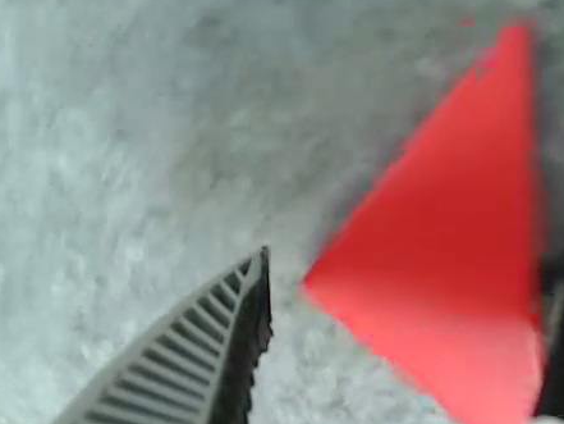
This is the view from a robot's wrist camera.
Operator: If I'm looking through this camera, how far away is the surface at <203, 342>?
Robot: 9.9 cm
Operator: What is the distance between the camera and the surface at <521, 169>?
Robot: 10.8 cm
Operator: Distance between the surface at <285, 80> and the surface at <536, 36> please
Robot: 5.1 cm
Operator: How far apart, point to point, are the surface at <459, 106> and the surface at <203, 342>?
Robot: 6.6 cm
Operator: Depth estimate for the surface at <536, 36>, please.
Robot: 10.6 cm
